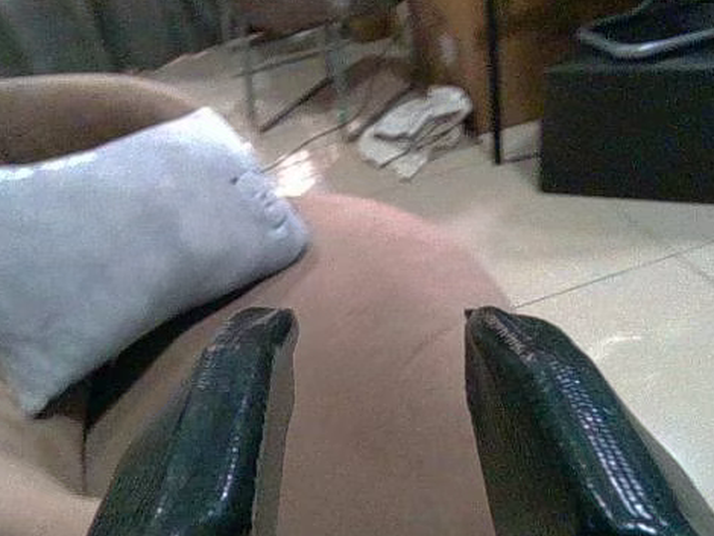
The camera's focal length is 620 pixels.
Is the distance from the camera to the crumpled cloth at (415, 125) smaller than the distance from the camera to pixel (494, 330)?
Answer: no
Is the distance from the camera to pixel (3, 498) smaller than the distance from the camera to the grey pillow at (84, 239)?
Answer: yes
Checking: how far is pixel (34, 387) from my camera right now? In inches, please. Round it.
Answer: About 23 in from the camera.
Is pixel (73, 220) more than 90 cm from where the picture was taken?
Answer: no
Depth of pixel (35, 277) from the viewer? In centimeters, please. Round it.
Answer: Maybe 59 cm.
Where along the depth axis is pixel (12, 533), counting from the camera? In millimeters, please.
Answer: Maybe 323 mm.
